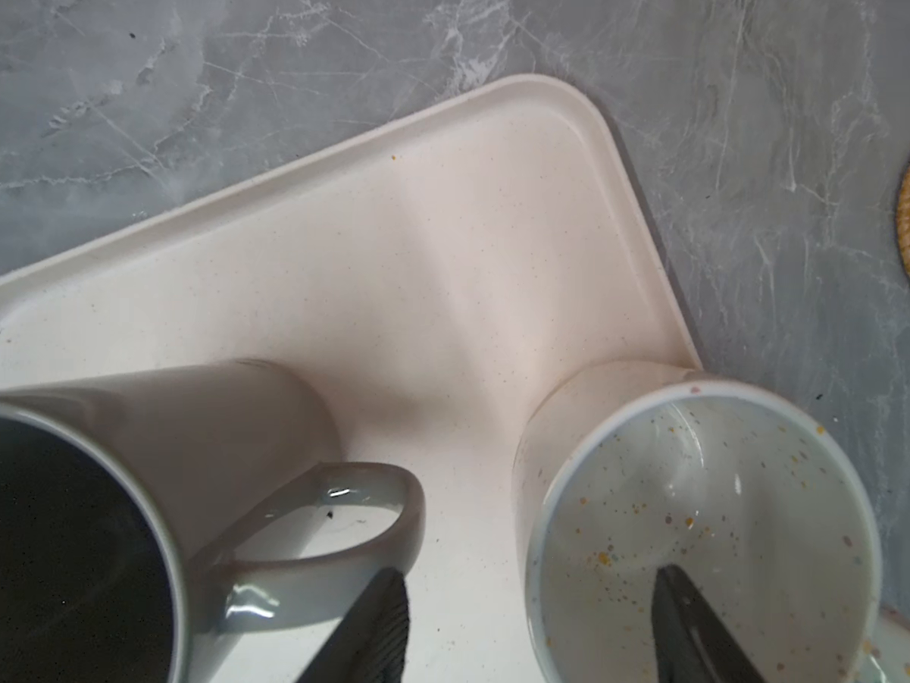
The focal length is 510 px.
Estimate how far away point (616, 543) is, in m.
0.211
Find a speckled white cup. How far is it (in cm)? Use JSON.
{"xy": [700, 553], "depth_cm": 20.1}
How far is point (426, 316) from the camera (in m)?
0.212
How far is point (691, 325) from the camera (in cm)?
22.6
